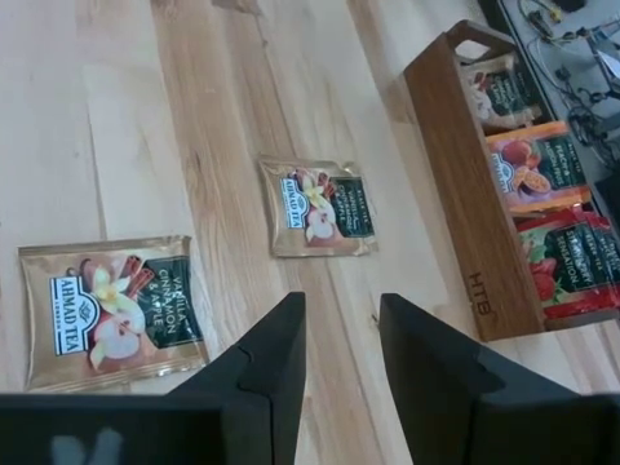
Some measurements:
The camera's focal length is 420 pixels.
the spot at pixel (x=324, y=172) vs the spot at pixel (x=408, y=434), which is further away
spot at pixel (x=324, y=172)

whether the spot at pixel (x=7, y=380) is farther from the viewer than the spot at pixel (x=277, y=175)
no

What distance is there between the spot at pixel (x=455, y=164) and the spot at pixel (x=408, y=434), in centimetres? Leave out the unit.
27.8

From the viewpoint of this shot, is the spot at pixel (x=455, y=164) under 10 centimeters away?
no

Estimate the distance that separates the spot at pixel (x=322, y=358) and the spot at pixel (x=7, y=380). I need it in centimetres. Leave out the unit.
14.7

